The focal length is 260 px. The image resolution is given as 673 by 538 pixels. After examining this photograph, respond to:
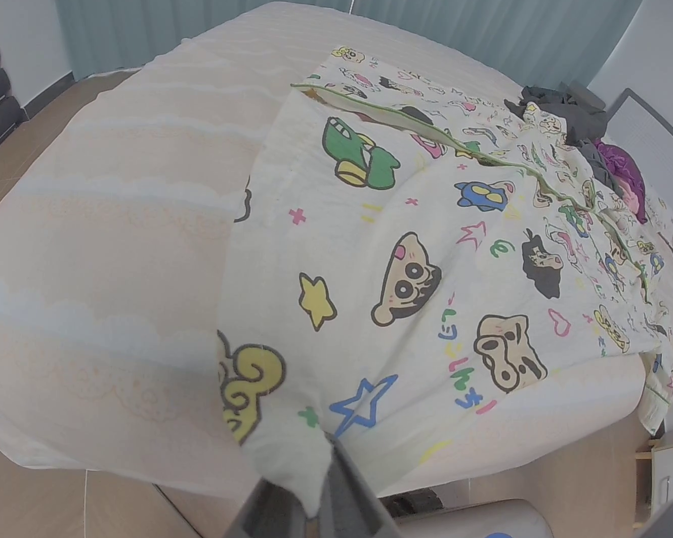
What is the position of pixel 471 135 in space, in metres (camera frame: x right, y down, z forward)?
(0.140, -0.140, 0.245)

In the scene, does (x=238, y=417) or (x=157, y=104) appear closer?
(x=238, y=417)

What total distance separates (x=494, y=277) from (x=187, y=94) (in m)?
0.279

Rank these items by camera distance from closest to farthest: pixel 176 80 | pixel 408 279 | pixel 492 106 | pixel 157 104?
pixel 408 279
pixel 157 104
pixel 176 80
pixel 492 106

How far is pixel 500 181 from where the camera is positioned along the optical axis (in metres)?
0.192

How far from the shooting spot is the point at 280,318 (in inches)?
3.72

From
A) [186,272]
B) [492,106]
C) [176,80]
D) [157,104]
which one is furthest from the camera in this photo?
[492,106]

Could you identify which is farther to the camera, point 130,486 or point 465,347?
point 130,486

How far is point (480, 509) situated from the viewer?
0.232 meters

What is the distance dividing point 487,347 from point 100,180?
22.4cm

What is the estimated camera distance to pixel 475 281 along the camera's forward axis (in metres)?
0.127

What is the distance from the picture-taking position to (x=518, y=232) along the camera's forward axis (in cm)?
16.8

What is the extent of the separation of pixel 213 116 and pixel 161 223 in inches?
4.73

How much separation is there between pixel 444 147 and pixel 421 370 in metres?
0.172

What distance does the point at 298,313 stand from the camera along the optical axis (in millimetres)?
97

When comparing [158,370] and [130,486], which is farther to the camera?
[130,486]

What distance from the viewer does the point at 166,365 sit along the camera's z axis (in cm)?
7.8

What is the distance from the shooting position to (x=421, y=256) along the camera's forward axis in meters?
0.126

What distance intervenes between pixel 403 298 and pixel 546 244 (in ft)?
0.494

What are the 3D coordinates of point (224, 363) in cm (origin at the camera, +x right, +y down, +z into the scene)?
(-3.8, 3.2, 8.2)

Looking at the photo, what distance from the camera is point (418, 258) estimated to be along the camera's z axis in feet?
0.410

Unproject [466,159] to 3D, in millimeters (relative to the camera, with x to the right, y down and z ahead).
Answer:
(105, -90, 196)

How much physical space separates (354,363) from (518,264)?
128 mm
